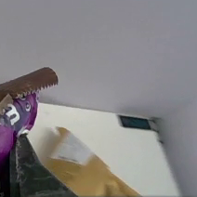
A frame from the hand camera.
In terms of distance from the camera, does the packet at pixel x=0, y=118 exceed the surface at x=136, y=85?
No
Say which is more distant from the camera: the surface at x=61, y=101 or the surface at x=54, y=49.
surface at x=61, y=101
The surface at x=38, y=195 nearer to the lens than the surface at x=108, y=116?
Yes
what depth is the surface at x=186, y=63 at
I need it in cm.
78.3
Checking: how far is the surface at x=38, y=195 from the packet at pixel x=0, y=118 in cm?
5.0
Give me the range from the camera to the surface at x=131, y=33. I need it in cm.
64.1
